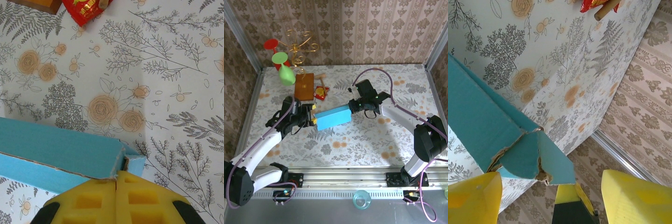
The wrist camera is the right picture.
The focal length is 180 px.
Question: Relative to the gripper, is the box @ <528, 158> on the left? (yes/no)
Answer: yes

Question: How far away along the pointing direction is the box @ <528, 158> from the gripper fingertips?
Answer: Around 0.7 centimeters to go.

